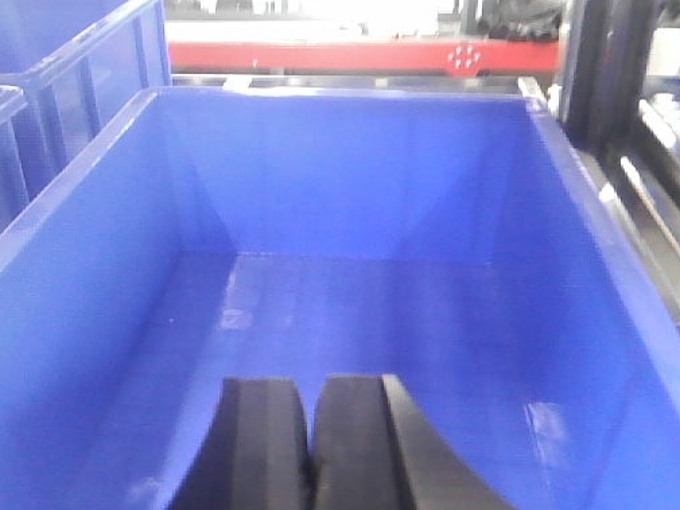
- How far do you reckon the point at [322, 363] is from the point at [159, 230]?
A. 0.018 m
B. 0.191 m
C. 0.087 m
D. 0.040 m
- B. 0.191 m
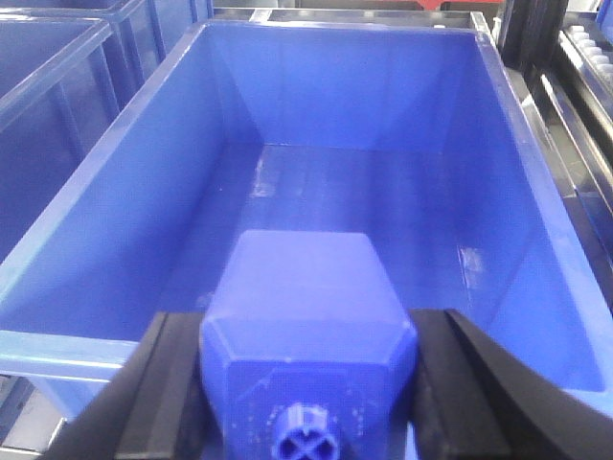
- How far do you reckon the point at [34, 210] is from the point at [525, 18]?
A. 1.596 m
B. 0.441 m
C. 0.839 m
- C. 0.839 m
